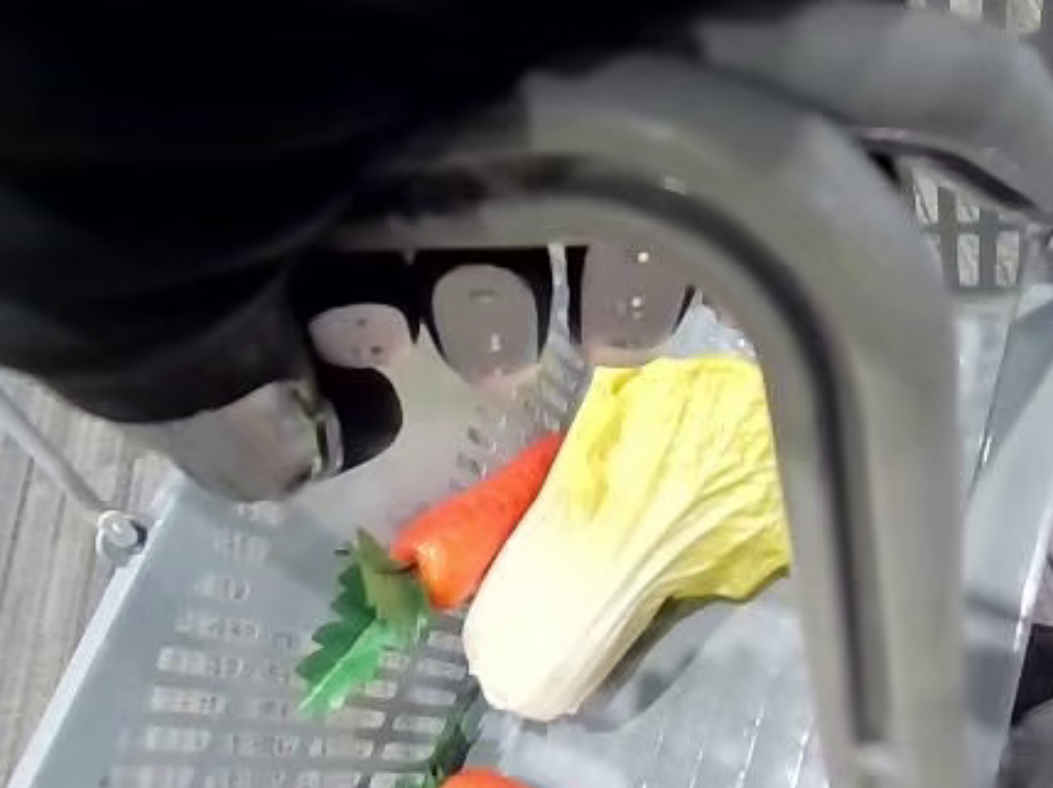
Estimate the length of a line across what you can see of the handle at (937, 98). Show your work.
Physical span ≈ 1.1 cm
Endpoints: (913, 153), (973, 22)
Span in the image = √((973 − 913)² + (153 − 22)²) = 144 px
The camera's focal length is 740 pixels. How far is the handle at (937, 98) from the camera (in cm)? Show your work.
Depth = focal length × physical span ÷ span in the image = 740 × 1.1 ÷ 144 = 5.7 cm
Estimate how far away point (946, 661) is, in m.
0.077
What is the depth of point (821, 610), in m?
0.075
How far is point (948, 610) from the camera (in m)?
0.075
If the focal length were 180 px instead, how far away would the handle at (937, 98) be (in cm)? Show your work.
Depth = focal length × physical span ÷ span in the image = 180 × 1.1 ÷ 144 = 1.4 cm
